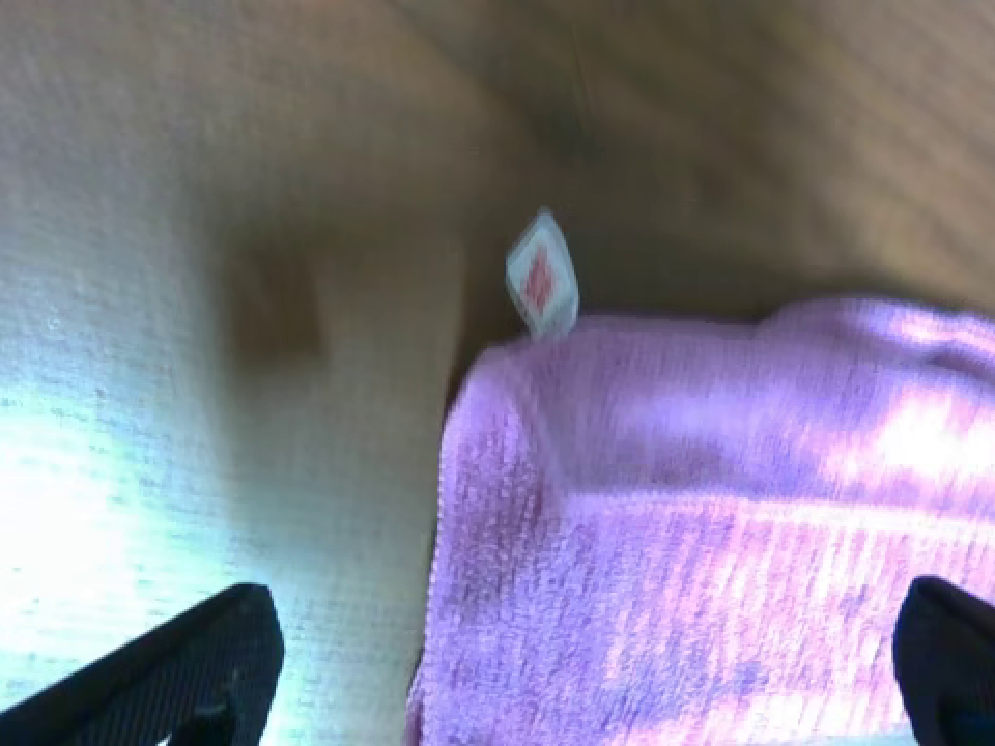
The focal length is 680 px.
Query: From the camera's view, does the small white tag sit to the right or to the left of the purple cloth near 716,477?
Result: Left.
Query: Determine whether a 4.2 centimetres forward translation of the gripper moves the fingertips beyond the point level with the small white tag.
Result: No.
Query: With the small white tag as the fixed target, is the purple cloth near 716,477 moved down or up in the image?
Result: Up.
